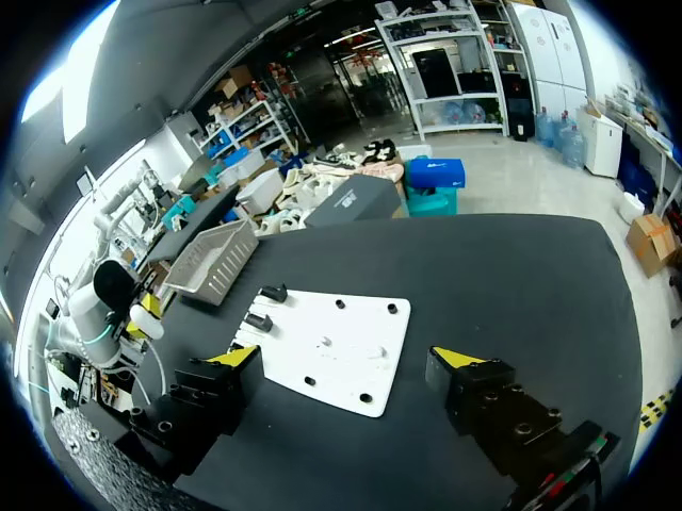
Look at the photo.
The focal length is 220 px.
For the spot at <415, 319> and the spot at <426, 388>, whose distance to the camera is larger?

The spot at <415, 319> is farther.

quick q: the spot at <484, 97> under 900 mm from the cam?

No

Calculate the distance from the spot at <377, 314> to the spot at <415, 319>. A rough figure will do.

Estimated: 51 mm.

Identify the one closer to the camera: the spot at <377, 314> or the spot at <360, 214>.

Pretty sure it's the spot at <377, 314>.

